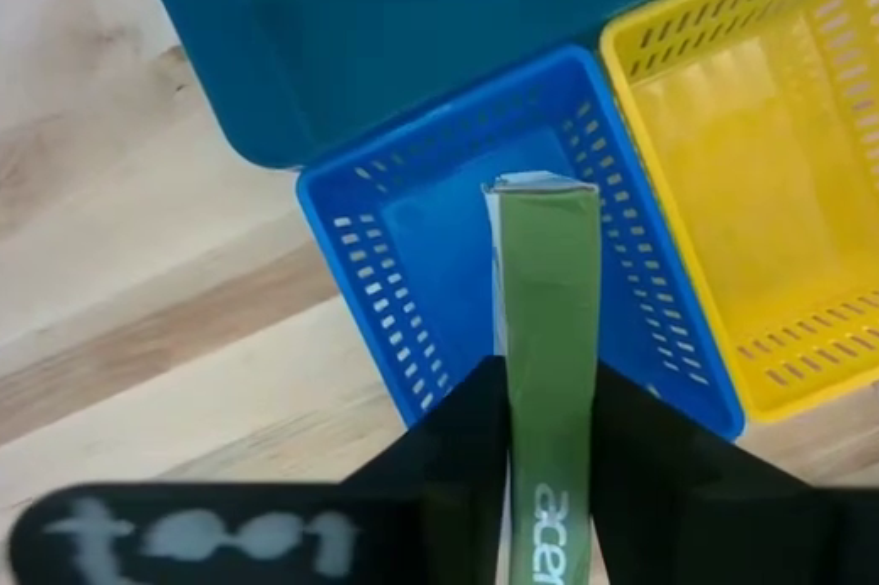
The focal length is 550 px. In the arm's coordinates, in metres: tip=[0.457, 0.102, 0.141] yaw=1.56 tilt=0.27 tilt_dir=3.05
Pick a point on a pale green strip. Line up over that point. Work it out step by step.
Pale green strip: at (546, 340)
Spot straight below the gripper: (546, 381)
Gap right in the picture: about -0.003 m
Gap up in the picture: about 0.013 m
Picture right, in the arm's axes = (cos(yaw), sin(yaw)) = (cos(1.56), sin(1.56)) = (0.011, 1.000)
Picture up, in the arm's axes = (-sin(yaw), cos(yaw)) = (-1.000, 0.011)
Move = gap right * picture right + gap up * picture up = -0.003 * (0.011, 1.000) + 0.013 * (-1.000, 0.011) = (-0.013, -0.003) m
Goal = tip + move = (0.457, 0.102) + (-0.013, -0.003) = (0.444, 0.099) m
Distance to move = sqrt((-0.013)^2 + (-0.003)^2) = 0.013 m
Already lined up (within 0.02 m)? 0.013 < 0.02, so yes
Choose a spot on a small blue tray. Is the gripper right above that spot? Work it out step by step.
Small blue tray: at (394, 229)
Spot straight below the gripper: (546, 381)
Gap right in the picture: about -0.053 m
Gap up in the picture: about 0.034 m
Picture right, in the arm's axes = (cos(yaw), sin(yaw)) = (cos(1.56), sin(1.56)) = (0.011, 1.000)
Picture up, in the arm's axes = (-sin(yaw), cos(yaw)) = (-1.000, 0.011)
Move = gap right * picture right + gap up * picture up = -0.053 * (0.011, 1.000) + 0.034 * (-1.000, 0.011) = (-0.035, -0.053) m
Goal = tip + move = (0.457, 0.102) + (-0.035, -0.053) = (0.422, 0.049) m
Distance to move = sqrt((-0.035)^2 + (-0.053)^2) = 0.064 m
Lined up (within 0.02 m)? 0.064 >= 0.02, so no
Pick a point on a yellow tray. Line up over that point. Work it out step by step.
Yellow tray: at (781, 163)
Spot straight below the gripper: (546, 381)
Gap right in the picture: about 0.120 m
Gap up in the picture: about 0.063 m
Picture right, in the arm's axes = (cos(yaw), sin(yaw)) = (cos(1.56), sin(1.56)) = (0.011, 1.000)
Picture up, in the arm's axes = (-sin(yaw), cos(yaw)) = (-1.000, 0.011)
Move = gap right * picture right + gap up * picture up = 0.120 * (0.011, 1.000) + 0.063 * (-1.000, 0.011) = (-0.062, 0.121) m
Goal = tip + move = (0.457, 0.102) + (-0.062, 0.121) = (0.395, 0.223) m
Distance to move = sqrt((-0.062)^2 + 0.121^2) = 0.136 m
Already lined up (within 0.02 m)? 0.136 >= 0.02, so no
